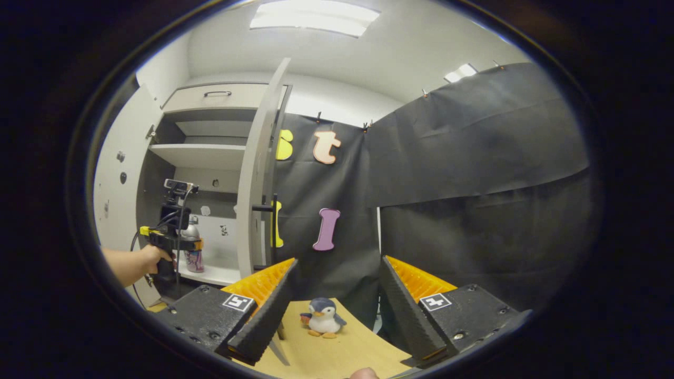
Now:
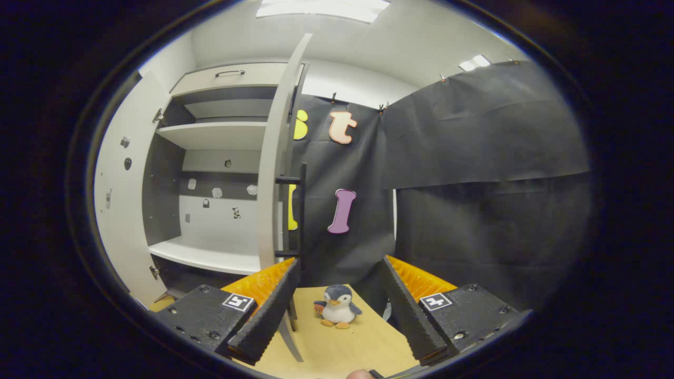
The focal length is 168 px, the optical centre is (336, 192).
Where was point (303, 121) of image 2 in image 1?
[288, 141]
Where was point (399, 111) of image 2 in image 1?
[382, 129]
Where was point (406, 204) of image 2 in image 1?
[389, 221]
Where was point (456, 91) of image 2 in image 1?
[438, 106]
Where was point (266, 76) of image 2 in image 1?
[249, 99]
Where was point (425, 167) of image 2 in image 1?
[406, 184]
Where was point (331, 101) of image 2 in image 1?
[316, 120]
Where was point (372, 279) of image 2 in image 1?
[358, 294]
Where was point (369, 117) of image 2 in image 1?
[353, 136]
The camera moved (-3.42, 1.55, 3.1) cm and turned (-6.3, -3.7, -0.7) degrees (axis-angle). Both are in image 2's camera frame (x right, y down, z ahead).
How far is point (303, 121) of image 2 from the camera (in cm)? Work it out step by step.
Match in image 1: (288, 141)
Lens distortion: too large to triangulate
Estimated depth ≈ 101.6 cm
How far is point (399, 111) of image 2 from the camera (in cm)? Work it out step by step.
Match in image 1: (382, 129)
Lens distortion: too large to triangulate
Estimated depth ≈ 98.0 cm
